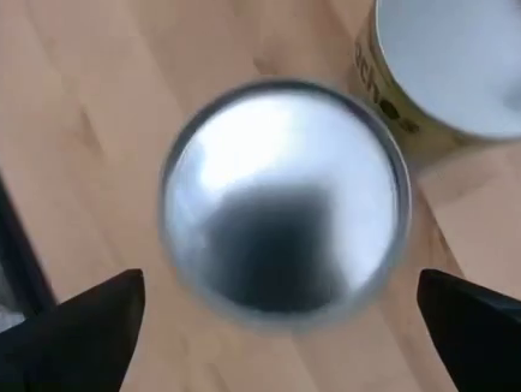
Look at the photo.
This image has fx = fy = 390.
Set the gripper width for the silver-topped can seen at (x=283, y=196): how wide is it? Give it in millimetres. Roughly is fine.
roughly 64 mm
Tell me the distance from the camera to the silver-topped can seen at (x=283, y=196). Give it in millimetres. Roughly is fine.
99 mm, roughly.
